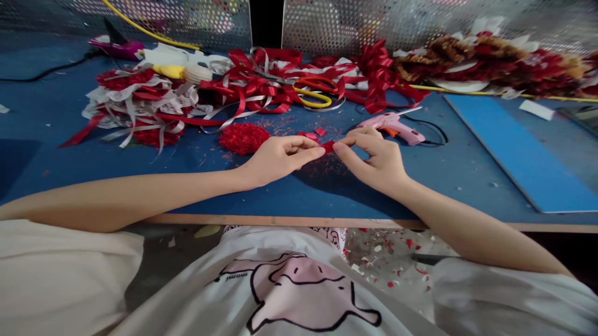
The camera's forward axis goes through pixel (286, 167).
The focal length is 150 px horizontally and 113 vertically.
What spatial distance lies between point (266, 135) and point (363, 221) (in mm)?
252

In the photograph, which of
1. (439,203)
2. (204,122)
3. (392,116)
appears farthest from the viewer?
(392,116)

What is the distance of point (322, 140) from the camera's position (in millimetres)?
293

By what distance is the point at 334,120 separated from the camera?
1.070 feet

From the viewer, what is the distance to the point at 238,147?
0.26 metres

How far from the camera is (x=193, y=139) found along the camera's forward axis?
0.27 metres

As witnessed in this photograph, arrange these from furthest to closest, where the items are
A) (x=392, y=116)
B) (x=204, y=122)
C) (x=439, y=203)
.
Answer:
(x=392, y=116) → (x=204, y=122) → (x=439, y=203)

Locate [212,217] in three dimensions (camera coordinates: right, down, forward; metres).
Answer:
(-0.109, 0.097, 0.217)

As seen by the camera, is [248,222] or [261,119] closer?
[248,222]

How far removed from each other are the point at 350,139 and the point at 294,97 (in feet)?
0.68

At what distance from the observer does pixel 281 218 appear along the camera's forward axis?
0.22 meters

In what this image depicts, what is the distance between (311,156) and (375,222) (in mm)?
178

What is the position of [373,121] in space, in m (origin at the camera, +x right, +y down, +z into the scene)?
(0.176, -0.125, 0.299)

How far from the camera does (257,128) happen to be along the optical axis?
279 millimetres

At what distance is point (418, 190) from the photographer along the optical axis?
7.89 inches

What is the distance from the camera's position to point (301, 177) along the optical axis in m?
0.25

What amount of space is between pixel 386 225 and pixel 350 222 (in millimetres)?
59

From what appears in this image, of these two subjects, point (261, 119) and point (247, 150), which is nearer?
point (247, 150)

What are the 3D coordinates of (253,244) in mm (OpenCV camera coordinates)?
(-78, 235, 341)

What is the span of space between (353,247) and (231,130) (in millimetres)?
1203

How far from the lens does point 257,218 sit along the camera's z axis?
22.0 cm

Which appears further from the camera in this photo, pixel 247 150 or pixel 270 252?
pixel 270 252

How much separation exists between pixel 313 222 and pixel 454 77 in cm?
61.0
